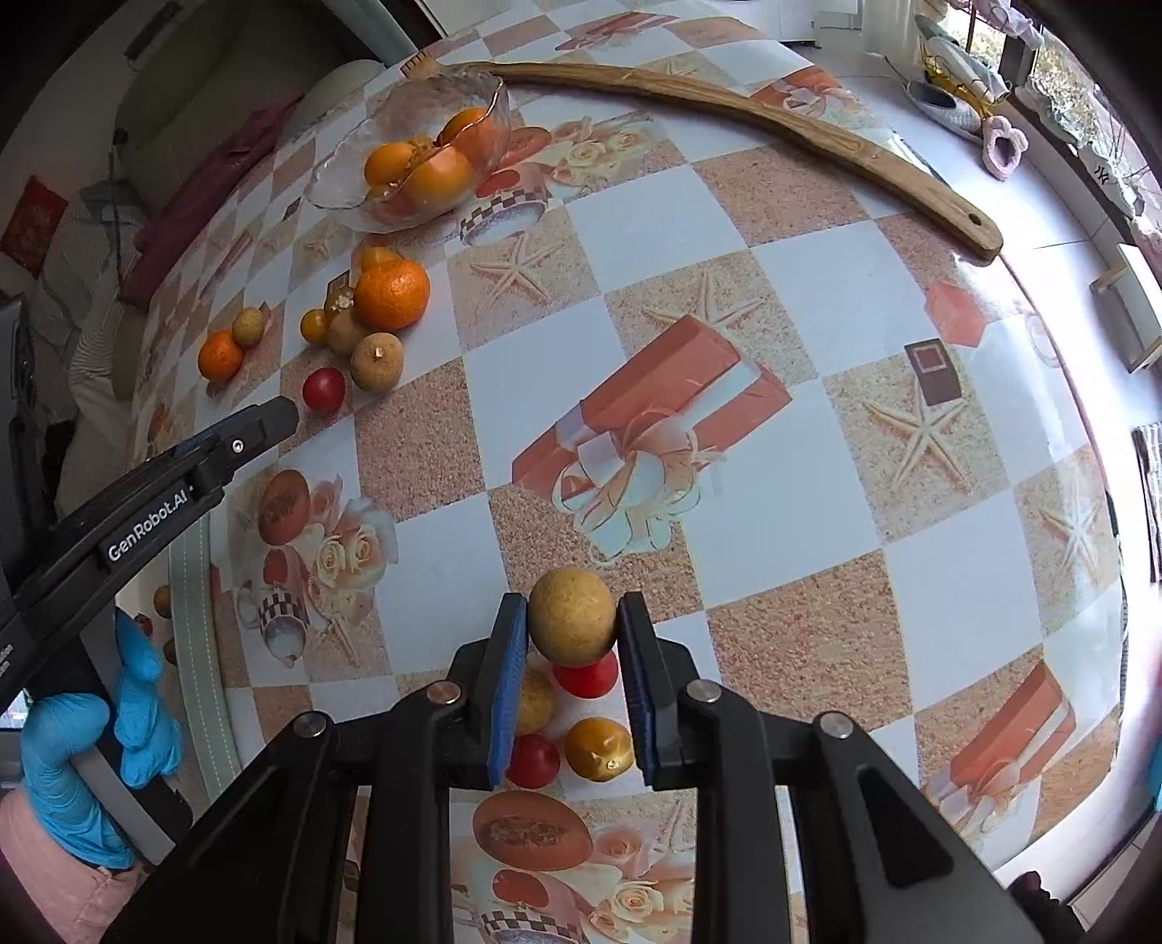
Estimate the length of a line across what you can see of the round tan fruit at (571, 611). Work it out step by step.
Actual span ≈ 2.6 cm
Endpoints: (571, 568), (571, 666)
Apparent span = 666 - 568 = 98 px
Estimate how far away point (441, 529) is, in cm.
17.6
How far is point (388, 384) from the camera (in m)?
0.186
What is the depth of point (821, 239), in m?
0.144
